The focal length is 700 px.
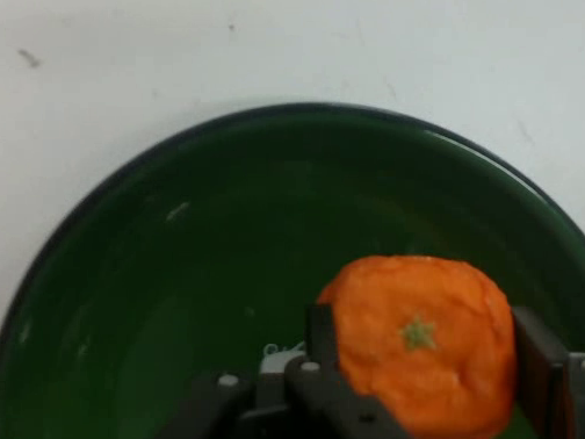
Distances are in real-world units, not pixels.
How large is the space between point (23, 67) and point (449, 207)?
0.183 m

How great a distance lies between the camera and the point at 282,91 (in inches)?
11.46

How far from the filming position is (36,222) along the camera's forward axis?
0.281m

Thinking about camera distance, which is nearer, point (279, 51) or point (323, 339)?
point (323, 339)

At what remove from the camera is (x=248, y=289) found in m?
0.271

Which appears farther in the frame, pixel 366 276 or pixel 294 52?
pixel 294 52

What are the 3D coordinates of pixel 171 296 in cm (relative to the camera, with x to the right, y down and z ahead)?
(-4.6, 2.9, 26.8)

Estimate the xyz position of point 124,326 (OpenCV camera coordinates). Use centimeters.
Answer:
(-6.2, 4.0, 26.3)

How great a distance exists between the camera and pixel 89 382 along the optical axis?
0.256 m

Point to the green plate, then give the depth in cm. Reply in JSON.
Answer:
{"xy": [165, 285], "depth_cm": 26.8}

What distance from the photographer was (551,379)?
0.476ft

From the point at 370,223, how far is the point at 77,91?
0.132 meters

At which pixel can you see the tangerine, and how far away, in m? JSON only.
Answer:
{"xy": [425, 346], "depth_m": 0.162}

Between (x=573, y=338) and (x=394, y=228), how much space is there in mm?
78

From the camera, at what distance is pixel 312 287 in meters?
0.271

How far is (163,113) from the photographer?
29.0cm

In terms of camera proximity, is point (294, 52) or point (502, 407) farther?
point (294, 52)

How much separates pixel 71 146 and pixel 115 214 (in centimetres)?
4.9

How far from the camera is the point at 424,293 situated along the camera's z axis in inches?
6.61
